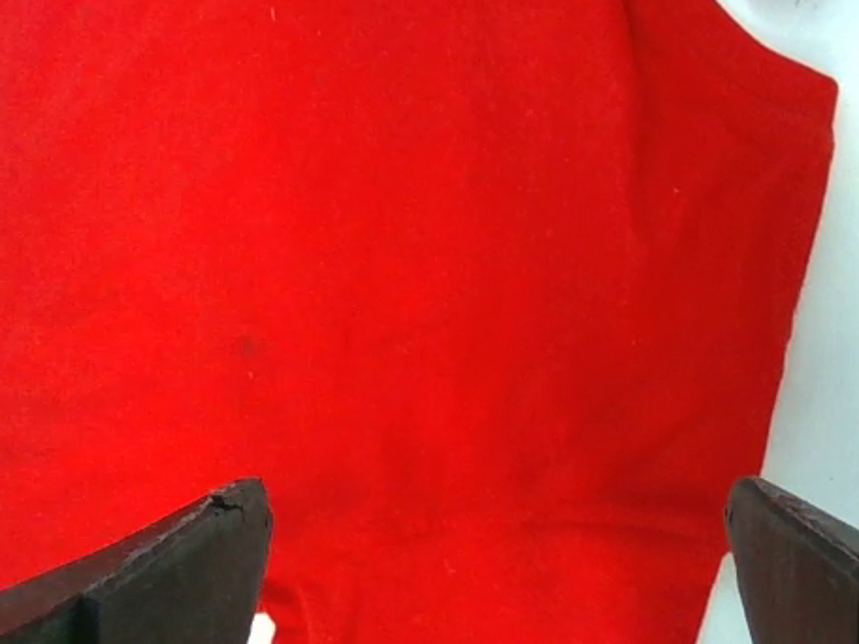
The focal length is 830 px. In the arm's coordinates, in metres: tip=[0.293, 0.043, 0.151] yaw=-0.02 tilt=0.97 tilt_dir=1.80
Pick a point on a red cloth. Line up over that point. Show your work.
Red cloth: pixel (324, 215)
Spot straight below the gripper: (661, 492)
Gap right in the image ≈ -0.144 m
Gap up in the image ≈ 0.119 m
Image right, in the arm's axes = (cos(yaw), sin(yaw)) = (cos(-0.02), sin(-0.02)) = (1.000, -0.020)
Image up, in the arm's axes = (-sin(yaw), cos(yaw)) = (0.020, 1.000)
Move = gap right · image right + gap up · image up = -0.144 · (1.000, -0.020) + 0.119 · (0.020, 1.000) = (-0.142, 0.122) m
Goal = tip + move = (0.293, 0.043) + (-0.142, 0.122) = (0.151, 0.165) m
Length of the move = √((-0.142)² + 0.122²) = 0.187 m
Lined up to begin with (within 0.02 m)? 0.187 ≥ 0.02, so no
